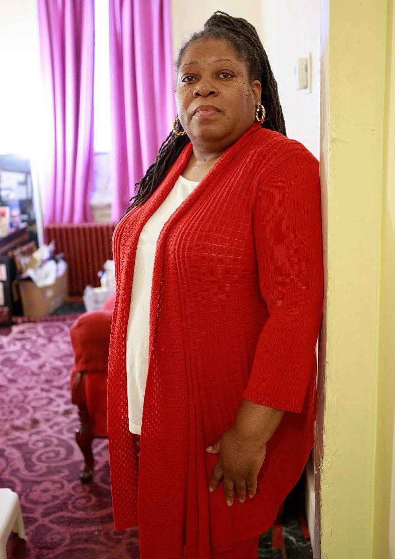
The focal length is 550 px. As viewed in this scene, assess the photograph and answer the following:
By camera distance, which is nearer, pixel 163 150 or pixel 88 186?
pixel 163 150

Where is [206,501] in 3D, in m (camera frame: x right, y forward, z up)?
(0.02, 1.02, -0.41)

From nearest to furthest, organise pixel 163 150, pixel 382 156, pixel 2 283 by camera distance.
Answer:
pixel 382 156 < pixel 163 150 < pixel 2 283

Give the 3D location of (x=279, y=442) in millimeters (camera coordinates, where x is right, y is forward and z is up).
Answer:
(158, 1067, -314)

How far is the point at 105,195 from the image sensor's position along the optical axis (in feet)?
16.1

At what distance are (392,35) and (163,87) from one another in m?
4.04

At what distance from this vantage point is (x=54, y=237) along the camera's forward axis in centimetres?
477

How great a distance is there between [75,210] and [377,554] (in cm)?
421

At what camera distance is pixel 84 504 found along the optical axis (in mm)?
2021

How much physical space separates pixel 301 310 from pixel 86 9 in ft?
14.3

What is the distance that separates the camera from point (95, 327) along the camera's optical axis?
2.09 metres

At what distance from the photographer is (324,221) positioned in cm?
88

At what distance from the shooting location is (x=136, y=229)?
3.51ft

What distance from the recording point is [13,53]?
15.3 feet

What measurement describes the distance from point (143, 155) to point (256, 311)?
3.88 m

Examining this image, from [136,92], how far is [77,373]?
123 inches

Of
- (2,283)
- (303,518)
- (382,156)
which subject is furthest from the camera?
(2,283)

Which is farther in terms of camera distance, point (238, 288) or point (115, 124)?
point (115, 124)

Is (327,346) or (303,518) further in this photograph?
(303,518)

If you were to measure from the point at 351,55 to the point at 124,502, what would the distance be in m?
0.95

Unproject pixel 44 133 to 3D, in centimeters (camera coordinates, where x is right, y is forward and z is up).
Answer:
(-132, 474, 126)

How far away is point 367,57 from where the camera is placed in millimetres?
794

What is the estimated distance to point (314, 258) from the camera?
2.89 ft
